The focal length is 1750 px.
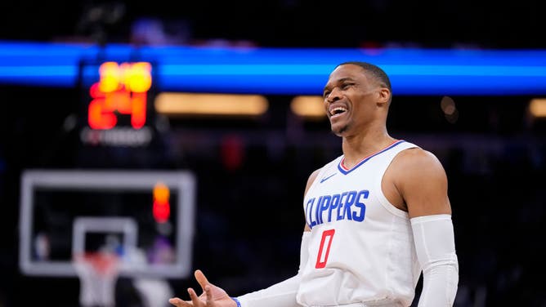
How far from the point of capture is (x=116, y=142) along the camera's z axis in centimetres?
1656

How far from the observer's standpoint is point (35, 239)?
18312mm

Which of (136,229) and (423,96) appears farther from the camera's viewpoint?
(423,96)

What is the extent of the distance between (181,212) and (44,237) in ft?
5.17

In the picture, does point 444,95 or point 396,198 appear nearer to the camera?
point 396,198

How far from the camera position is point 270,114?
24.3 meters

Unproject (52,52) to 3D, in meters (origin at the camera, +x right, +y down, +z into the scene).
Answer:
(-2.53, -1.16, 20.08)

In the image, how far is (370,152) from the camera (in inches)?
241

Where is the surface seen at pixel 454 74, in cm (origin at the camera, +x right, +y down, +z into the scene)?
(211, -92, 2033)

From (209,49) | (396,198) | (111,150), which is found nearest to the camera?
(396,198)

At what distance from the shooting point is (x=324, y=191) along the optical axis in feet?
20.4

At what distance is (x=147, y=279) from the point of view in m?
18.4

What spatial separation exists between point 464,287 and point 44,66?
220 inches

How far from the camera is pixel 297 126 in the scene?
79.5 ft

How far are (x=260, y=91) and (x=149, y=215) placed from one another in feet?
12.3

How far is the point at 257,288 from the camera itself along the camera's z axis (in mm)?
20484

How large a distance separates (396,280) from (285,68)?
15.0 m

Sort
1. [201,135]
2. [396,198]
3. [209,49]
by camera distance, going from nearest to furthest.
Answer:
[396,198]
[209,49]
[201,135]

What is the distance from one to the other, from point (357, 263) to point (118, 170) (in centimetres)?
1206

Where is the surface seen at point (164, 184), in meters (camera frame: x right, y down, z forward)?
(-1.12, 0.33, 18.06)

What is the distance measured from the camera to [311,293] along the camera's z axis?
19.5 feet

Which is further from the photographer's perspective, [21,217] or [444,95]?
[444,95]

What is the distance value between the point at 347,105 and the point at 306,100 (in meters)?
18.2
